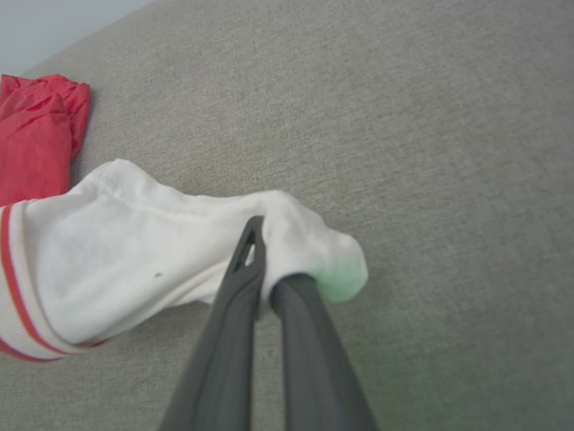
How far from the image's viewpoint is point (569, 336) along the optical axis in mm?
109

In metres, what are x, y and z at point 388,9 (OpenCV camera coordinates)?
(0.065, -0.131, 0.196)

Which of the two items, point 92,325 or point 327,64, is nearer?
point 92,325

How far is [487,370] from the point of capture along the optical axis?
0.367ft

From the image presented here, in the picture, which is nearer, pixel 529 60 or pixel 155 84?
pixel 529 60

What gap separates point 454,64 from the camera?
165 millimetres

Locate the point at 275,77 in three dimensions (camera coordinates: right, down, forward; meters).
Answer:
(-0.007, -0.088, 0.194)

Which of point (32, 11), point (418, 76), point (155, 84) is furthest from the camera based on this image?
point (32, 11)

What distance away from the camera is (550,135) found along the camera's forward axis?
0.137 metres

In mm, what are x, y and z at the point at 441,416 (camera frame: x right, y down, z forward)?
(53, 69, 110)

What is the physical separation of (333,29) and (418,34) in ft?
0.173

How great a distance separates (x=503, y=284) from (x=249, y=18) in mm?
241

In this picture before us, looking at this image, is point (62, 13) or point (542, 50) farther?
point (62, 13)

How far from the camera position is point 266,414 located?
0.125 metres

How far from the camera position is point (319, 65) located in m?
0.188

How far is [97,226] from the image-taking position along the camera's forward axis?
0.125 m

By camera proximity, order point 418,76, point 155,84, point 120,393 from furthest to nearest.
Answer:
point 155,84, point 418,76, point 120,393

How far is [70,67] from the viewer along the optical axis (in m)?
0.313

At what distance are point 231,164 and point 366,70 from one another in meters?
0.094

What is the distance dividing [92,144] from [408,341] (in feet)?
0.780

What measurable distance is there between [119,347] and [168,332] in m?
0.030

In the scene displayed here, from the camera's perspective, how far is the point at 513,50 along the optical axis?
6.27 inches

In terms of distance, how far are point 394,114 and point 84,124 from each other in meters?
0.226
